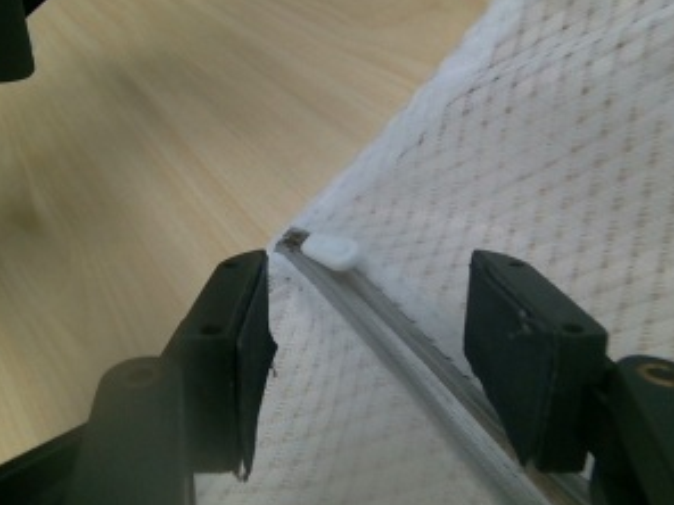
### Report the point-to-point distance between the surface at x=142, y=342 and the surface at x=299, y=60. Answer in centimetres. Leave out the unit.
12.7

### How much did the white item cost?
I can't tell its price from the photo.

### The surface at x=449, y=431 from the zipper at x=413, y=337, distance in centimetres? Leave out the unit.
2.6

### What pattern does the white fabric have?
A mesh of small holes

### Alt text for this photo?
Two dark gripper fingers are held over a white mesh item with a grey zipper on a wooden surface.

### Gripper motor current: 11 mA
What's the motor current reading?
The gripper motor current reads 11 mA.

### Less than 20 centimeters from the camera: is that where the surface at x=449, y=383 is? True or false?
true

